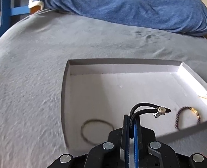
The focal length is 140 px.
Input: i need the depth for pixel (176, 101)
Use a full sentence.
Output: From the lens, pixel (176, 101) is about 0.249 m away.
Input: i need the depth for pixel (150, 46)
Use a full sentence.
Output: From the lens, pixel (150, 46) is about 0.491 m away.
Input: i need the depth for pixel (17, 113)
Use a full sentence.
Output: From the lens, pixel (17, 113) is about 0.195 m away.
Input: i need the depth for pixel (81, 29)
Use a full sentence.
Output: From the lens, pixel (81, 29) is about 0.555 m away.
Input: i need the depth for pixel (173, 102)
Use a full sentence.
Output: From the lens, pixel (173, 102) is about 0.247 m away.
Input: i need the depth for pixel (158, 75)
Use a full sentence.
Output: From the lens, pixel (158, 75) is about 0.317 m away.
